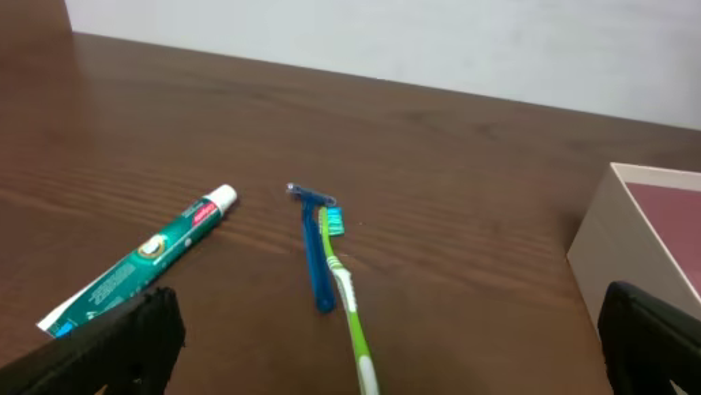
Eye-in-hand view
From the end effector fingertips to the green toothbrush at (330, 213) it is 26.7 centimeters.
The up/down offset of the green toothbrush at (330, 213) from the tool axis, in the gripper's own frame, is 13.1 centimeters down.
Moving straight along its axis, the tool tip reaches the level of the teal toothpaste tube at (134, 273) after 14.7 centimeters.
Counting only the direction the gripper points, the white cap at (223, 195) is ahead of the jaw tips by 22.4 centimeters.
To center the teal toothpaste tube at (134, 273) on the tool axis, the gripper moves 15.8 centimeters left and 12.2 centimeters down.
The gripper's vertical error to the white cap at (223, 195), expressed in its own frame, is 11.2 centimeters down.
